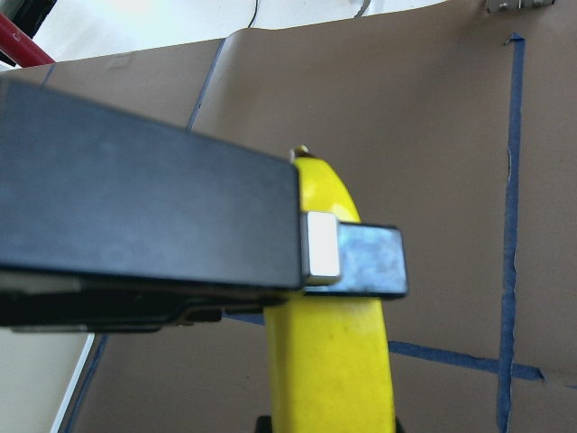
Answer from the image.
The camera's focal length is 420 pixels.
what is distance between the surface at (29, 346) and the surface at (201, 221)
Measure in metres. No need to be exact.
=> Best guess: 0.54 metres.
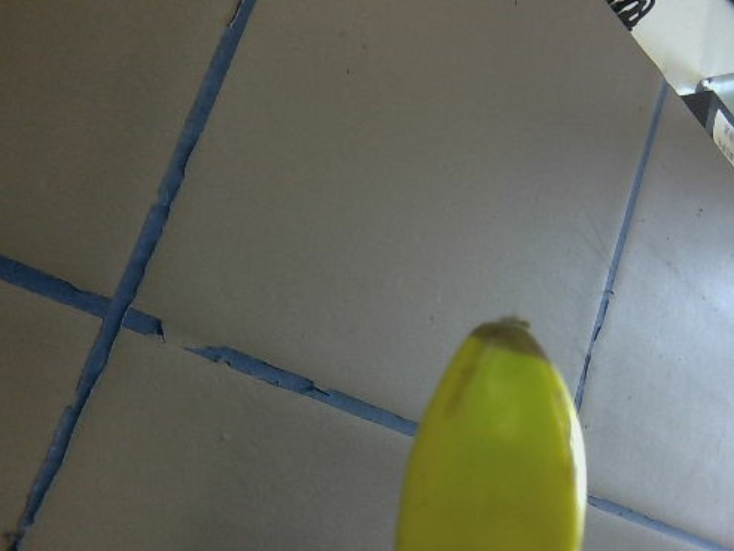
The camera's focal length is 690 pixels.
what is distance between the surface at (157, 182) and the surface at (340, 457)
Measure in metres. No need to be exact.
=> Best guess: 0.20 metres.
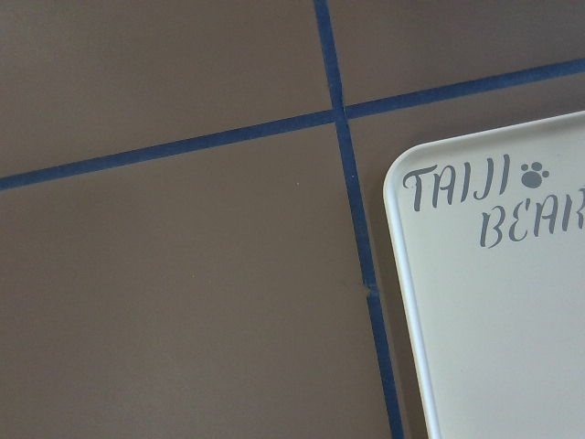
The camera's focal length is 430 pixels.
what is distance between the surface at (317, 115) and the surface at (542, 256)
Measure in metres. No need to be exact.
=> Best guess: 0.20 metres.
